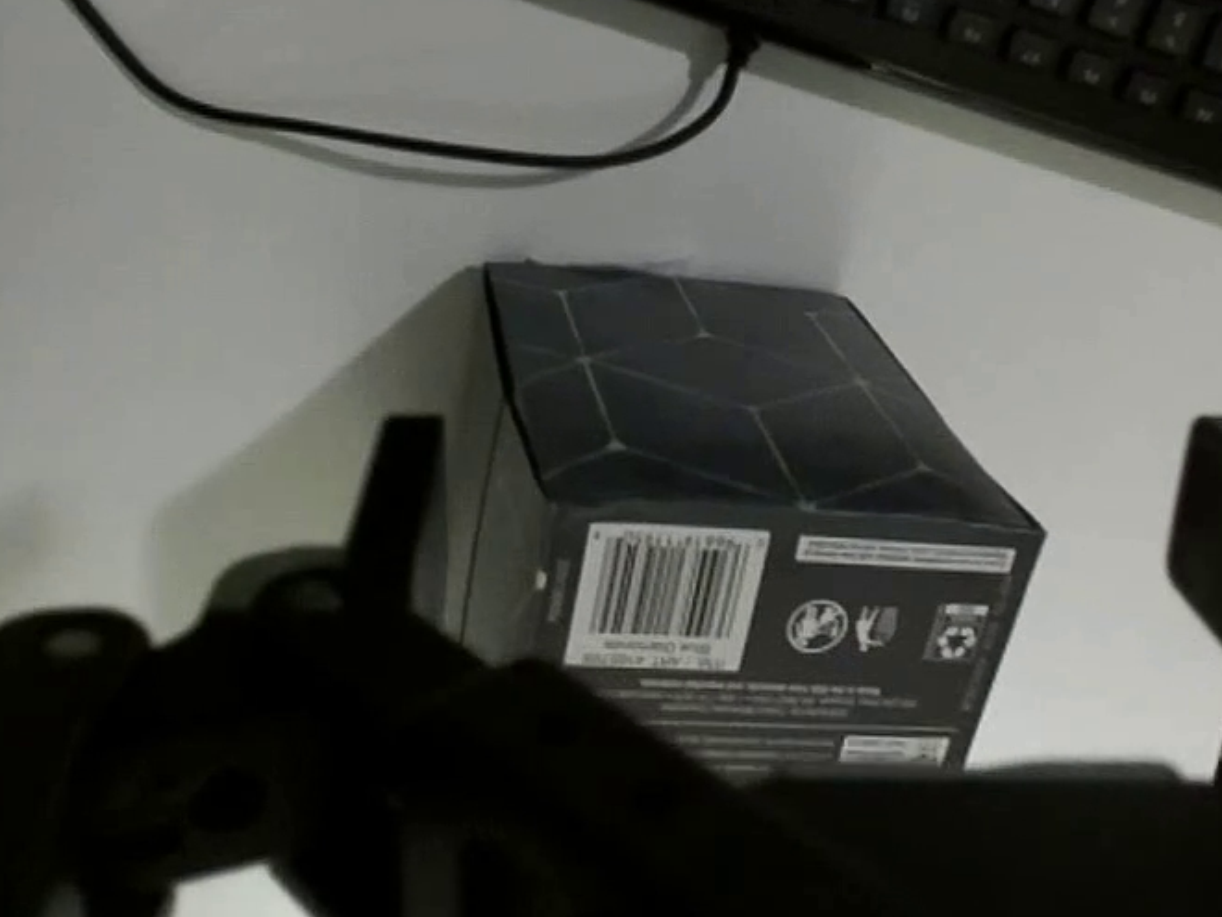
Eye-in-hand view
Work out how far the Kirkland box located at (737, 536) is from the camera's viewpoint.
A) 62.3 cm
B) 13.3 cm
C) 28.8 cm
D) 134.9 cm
C) 28.8 cm
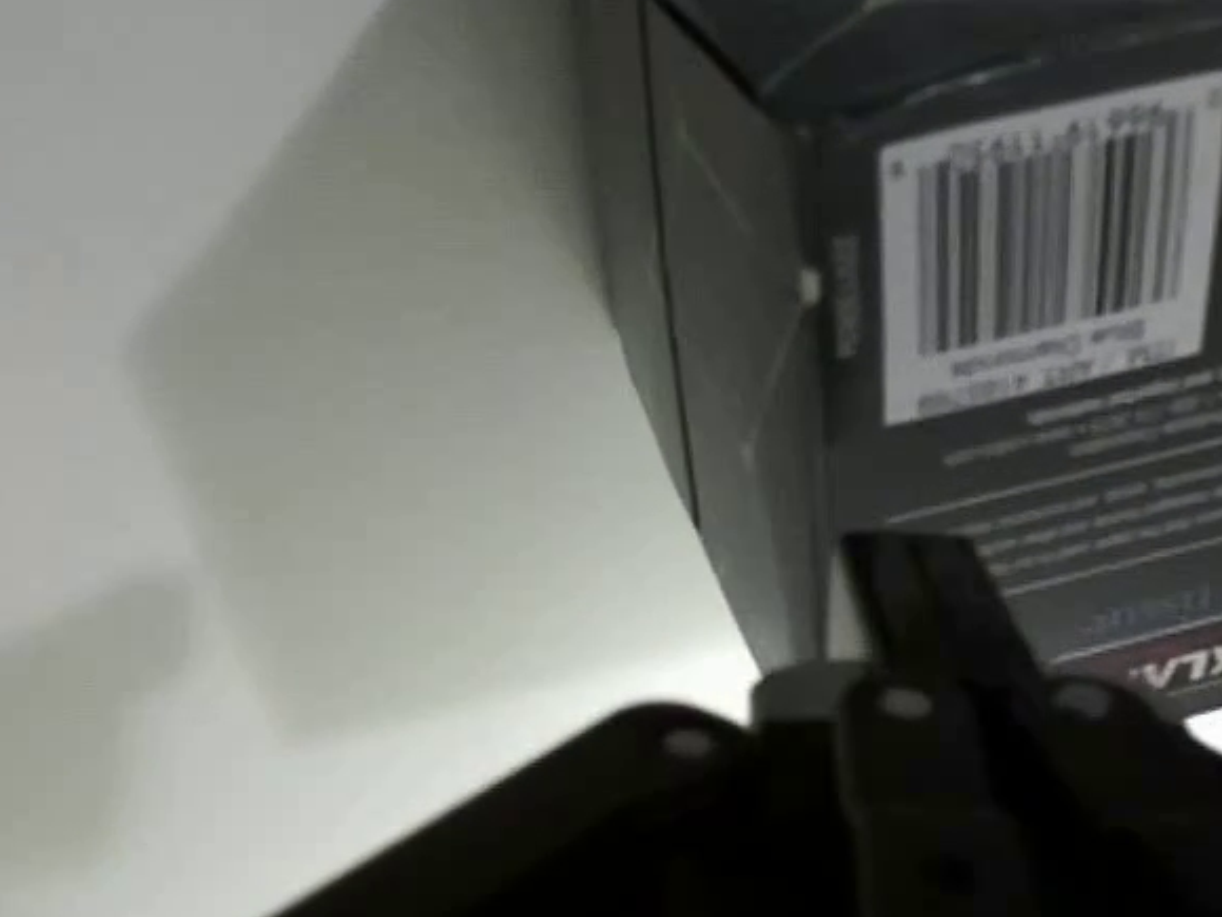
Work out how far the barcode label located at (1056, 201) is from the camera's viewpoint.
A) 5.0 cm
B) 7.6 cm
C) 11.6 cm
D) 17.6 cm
D) 17.6 cm
